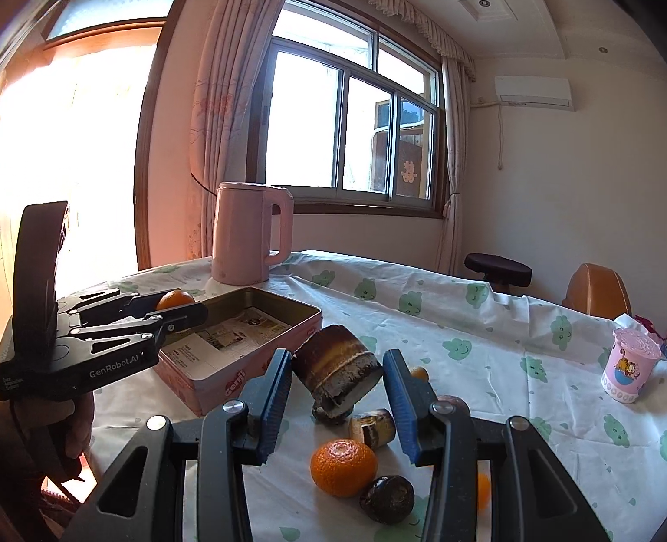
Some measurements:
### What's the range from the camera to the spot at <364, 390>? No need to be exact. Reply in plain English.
10 centimetres or so.

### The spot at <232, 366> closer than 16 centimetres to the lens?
no

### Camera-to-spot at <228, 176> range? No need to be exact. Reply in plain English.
Roughly 109 centimetres.

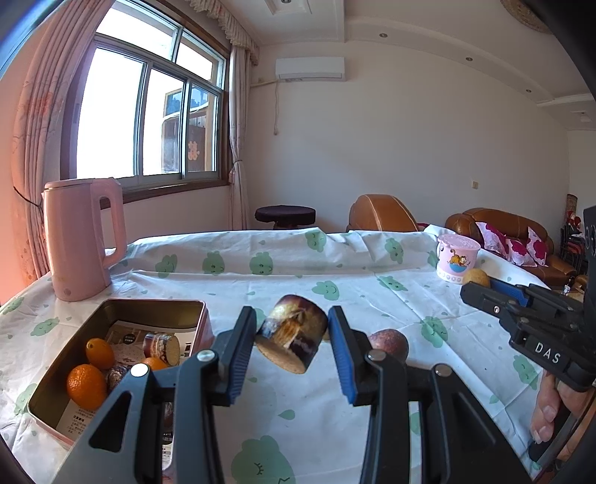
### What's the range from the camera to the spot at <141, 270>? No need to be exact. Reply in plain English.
38 centimetres or so.

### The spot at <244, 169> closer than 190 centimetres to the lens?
no

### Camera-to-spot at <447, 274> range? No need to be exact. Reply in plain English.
Roughly 40 centimetres.

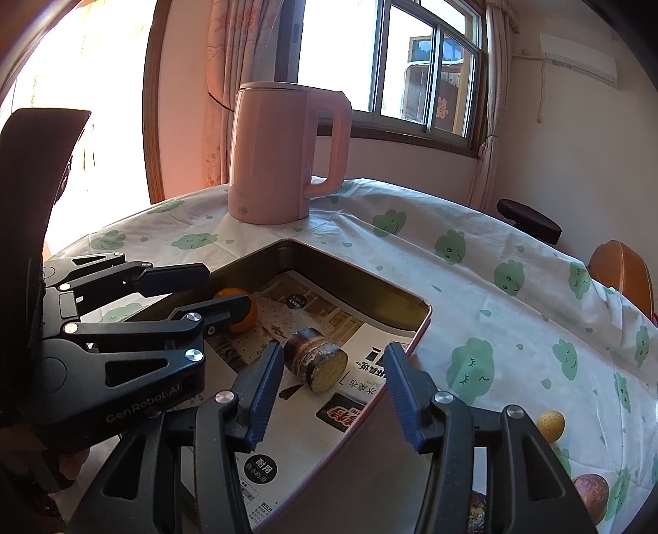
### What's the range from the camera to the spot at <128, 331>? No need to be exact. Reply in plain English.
8 centimetres or so.

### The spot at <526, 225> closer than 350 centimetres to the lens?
yes

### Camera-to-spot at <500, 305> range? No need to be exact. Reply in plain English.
Roughly 25 centimetres.

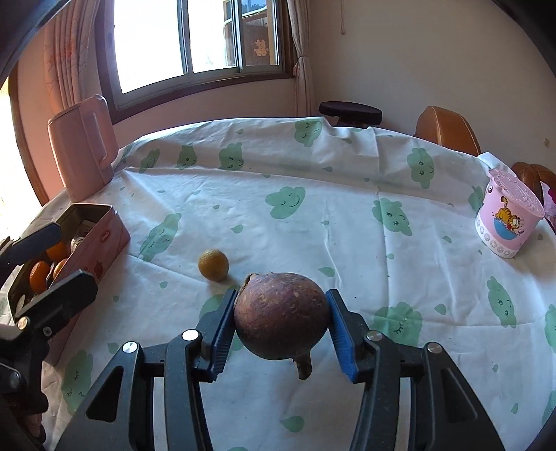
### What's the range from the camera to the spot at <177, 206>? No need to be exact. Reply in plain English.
25 centimetres or so.

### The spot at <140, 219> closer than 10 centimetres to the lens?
no

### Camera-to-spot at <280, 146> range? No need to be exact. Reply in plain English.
Roughly 29 centimetres.

